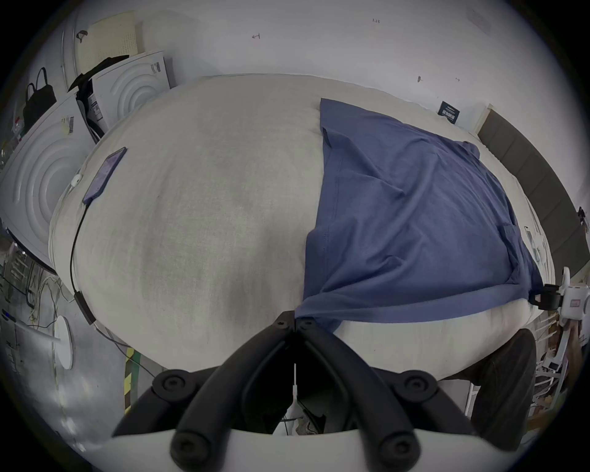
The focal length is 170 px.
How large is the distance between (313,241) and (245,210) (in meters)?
0.083

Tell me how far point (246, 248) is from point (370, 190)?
6.20 inches

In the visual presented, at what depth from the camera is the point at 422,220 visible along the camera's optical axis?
0.193 metres

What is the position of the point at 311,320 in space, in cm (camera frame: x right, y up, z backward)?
(0.9, -4.8, -9.2)

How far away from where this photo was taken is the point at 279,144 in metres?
0.250

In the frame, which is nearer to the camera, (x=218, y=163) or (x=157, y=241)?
(x=157, y=241)

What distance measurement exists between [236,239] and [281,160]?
0.132m

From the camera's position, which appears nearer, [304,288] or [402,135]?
[304,288]

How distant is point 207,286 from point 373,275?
163mm

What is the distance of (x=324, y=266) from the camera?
0.525 feet

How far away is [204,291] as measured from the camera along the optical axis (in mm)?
150

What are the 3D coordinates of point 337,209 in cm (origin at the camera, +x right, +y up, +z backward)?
(4.7, 3.1, -19.0)

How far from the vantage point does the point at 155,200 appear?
18.7 centimetres

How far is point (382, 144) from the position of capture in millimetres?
243

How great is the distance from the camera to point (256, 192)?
203 millimetres

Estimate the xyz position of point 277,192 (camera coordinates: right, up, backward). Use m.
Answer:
(-0.021, 0.053, -0.205)

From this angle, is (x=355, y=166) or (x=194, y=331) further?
(x=355, y=166)

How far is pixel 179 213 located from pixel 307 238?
157 mm

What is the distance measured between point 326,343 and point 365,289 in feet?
0.306

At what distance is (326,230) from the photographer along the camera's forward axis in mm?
171

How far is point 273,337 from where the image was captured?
77 mm
